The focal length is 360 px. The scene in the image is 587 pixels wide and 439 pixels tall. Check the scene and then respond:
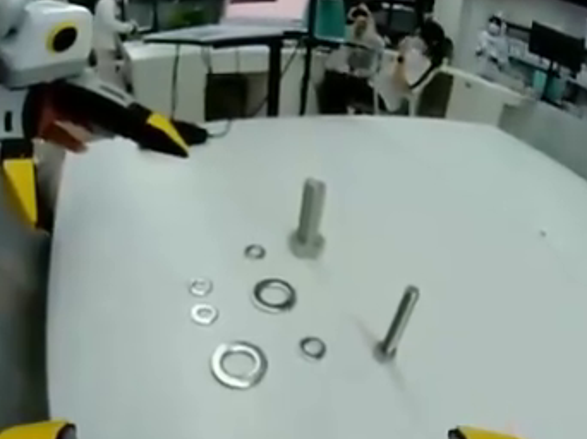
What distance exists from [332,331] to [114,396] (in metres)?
0.155

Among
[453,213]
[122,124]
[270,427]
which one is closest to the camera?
[270,427]

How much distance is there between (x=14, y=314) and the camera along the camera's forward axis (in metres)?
0.217

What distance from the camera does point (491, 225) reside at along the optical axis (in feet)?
1.416

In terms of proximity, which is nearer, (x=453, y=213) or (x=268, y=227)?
(x=268, y=227)

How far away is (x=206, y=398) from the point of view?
193 mm

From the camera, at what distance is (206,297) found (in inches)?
10.49

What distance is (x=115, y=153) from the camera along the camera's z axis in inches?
19.84

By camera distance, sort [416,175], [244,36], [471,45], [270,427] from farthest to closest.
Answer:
1. [471,45]
2. [244,36]
3. [416,175]
4. [270,427]

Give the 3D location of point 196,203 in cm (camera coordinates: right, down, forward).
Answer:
(-10.5, -1.9, 38.8)

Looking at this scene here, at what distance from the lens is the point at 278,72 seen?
3.116 ft

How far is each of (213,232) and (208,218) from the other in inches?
1.03

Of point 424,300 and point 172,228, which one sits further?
point 172,228

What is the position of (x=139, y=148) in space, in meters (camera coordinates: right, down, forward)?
(-0.234, -0.117, 0.525)

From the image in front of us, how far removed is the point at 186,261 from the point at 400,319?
18.4 cm

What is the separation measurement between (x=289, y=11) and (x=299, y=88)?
136.7cm

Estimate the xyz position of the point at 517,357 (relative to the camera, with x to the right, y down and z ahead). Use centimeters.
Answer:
(19.0, 10.4, 24.4)

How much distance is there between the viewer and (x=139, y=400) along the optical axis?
0.184 m

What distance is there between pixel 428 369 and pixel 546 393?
113mm

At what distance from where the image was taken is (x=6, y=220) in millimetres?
267

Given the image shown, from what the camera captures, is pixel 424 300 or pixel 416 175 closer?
pixel 424 300

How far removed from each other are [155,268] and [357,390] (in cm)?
19.0

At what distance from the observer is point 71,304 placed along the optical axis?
24.1cm
